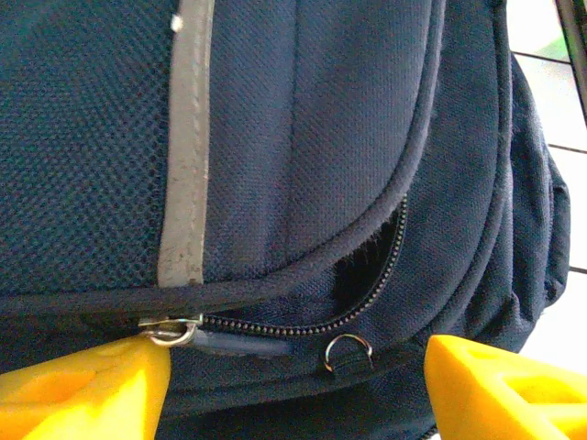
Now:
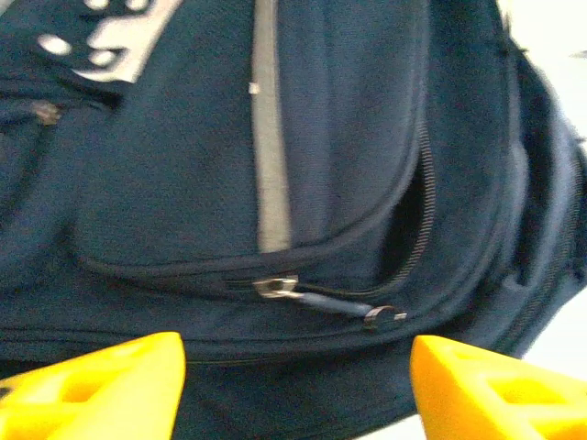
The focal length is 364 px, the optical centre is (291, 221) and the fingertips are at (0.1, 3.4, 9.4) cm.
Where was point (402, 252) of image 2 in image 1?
[367, 267]
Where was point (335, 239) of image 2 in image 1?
[286, 271]
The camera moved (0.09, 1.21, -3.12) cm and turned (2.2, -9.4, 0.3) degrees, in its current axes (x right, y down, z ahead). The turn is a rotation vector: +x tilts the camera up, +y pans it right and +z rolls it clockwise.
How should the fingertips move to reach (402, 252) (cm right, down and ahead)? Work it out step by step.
In image 1: (367, 267)
Lens distortion: small
Corrected for the turn = (367, 267) rotated by (-2.2, 9.4, -0.3) degrees = (433, 283)
Shift in x = 433 − 402 = 31 px
Pixels from centre = 433 − 291 = 142 px
Depth = (focal length × move right − pixels from centre × move ahead) / shift = (364 × 0.09 − 142 × (-3.12)) / 31 = (32.76 − (-443.04)) / 31 = 475.8 / 31 = 15.3 cm
Right of the camera = (x − centre x) × depth / focal length = (402 − 291) × 15.3 / 364 = 4.7 cm
Down from the camera = (y − centre y) × depth / focal length = (252 − 221) × 15.3 / 364 = 1.3 cm
Offset = (right, down, depth) − fingertips = (4.7, 1.3, 15.3) − (0.1, 3.4, 9.4) = (4.6, -2.1, 5.9) cm
Would the fingertips close on that exact spot? no
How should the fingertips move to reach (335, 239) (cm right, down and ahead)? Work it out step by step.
In image 1: (286, 271)
Lens distortion: small
Corrected for the turn = (286, 271) rotated by (-2.2, 9.4, -0.3) degrees = (347, 286)
Shift in y = 286 − 239 = 47 px
Pixels from centre = 286 − 221 = 65 px
Depth = (focal length × move down − pixels from centre × move ahead) / shift = (364 × 1.21 − 65 × (-3.12)) / 47 = (440.44 − (-202.8)) / 47 = 643.24 / 47 = 13.7 cm
Right of the camera = (x − centre x) × depth / focal length = (335 − 291) × 13.7 / 364 = 1.7 cm
Down from the camera = (y − centre y) × depth / focal length = (239 − 221) × 13.7 / 364 = 0.7 cm
Offset = (right, down, depth) − fingertips = (1.7, 0.7, 13.7) − (0.1, 3.4, 9.4) = (1.6, -2.7, 4.3) cm
Would the fingertips close on that exact spot? no
